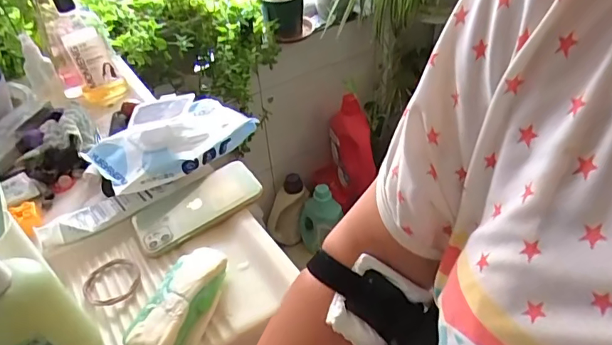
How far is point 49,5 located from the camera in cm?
77.8

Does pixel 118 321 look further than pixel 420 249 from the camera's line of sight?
Yes

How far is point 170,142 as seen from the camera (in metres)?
0.602

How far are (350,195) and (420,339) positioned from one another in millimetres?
1398

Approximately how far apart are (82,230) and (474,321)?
0.449m

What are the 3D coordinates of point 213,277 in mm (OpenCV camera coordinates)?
(-91, 103, 453)

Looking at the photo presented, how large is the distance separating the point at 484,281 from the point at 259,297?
0.271 metres

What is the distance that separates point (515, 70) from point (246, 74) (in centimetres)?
115.8

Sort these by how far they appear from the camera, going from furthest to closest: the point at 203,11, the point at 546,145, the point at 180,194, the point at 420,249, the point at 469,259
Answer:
the point at 203,11
the point at 180,194
the point at 420,249
the point at 469,259
the point at 546,145

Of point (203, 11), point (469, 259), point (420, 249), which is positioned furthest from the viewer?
point (203, 11)

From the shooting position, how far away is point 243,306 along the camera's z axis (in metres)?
0.462

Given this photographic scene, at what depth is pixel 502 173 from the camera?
24.2cm

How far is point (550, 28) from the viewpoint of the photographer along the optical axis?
0.211 metres

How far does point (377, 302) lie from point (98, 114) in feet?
2.099

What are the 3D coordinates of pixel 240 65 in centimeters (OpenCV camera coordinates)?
(-18.2, -29.7, 129.0)

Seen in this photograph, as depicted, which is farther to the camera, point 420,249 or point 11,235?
point 11,235

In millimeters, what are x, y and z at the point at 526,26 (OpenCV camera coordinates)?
(104, -69, 218)

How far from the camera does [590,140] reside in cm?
20.2

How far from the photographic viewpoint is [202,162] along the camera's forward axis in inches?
23.41

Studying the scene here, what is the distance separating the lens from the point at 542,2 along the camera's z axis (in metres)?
0.212

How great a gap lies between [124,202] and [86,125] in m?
0.204

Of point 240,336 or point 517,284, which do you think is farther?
point 240,336

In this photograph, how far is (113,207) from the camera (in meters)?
0.555
